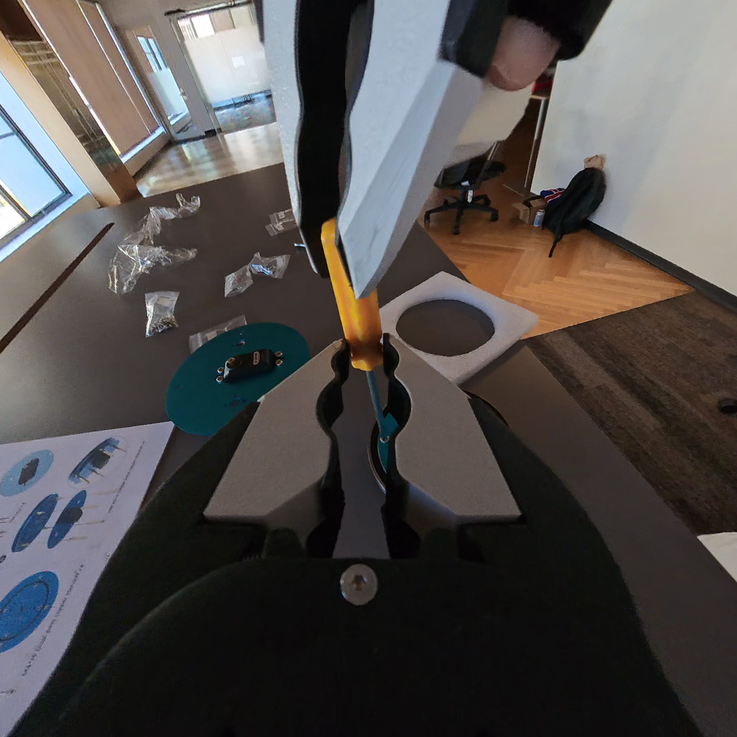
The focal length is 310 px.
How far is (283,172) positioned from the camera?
752mm

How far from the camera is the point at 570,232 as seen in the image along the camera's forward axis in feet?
8.263

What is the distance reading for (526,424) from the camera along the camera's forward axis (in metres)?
0.220

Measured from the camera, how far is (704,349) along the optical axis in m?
1.615

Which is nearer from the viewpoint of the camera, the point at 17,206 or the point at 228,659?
the point at 228,659

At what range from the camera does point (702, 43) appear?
1567 millimetres

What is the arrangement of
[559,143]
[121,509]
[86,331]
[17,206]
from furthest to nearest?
[17,206] → [559,143] → [86,331] → [121,509]

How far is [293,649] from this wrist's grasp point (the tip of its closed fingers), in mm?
122

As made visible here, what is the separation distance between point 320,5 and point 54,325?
1.773 feet

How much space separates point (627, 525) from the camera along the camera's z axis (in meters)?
0.170

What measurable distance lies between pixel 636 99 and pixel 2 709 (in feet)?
10.361

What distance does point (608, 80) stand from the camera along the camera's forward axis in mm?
2047

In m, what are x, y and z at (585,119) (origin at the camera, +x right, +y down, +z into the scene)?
(1.608, -1.842, 2.291)

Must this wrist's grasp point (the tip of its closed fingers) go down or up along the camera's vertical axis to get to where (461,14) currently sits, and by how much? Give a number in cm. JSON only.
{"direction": "up", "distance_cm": 4.6}

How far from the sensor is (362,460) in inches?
8.70

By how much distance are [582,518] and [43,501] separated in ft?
1.145

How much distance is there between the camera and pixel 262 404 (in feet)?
0.308

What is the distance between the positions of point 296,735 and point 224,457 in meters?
0.053

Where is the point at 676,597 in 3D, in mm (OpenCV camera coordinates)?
(147, 110, 148)

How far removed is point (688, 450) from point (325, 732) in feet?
6.125

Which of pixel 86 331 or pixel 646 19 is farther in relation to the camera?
pixel 646 19

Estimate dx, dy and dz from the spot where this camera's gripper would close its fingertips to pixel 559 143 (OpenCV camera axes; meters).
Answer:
(1.589, -1.859, 2.424)

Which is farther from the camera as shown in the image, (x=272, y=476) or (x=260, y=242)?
(x=260, y=242)

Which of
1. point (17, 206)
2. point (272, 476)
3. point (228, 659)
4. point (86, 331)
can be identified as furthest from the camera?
point (17, 206)

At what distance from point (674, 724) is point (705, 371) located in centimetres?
220.4

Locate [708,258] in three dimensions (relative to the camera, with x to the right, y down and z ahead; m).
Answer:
(1.993, -0.646, 1.815)

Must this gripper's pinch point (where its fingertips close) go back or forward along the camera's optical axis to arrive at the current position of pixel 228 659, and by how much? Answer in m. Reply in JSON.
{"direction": "back", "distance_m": 0.110}
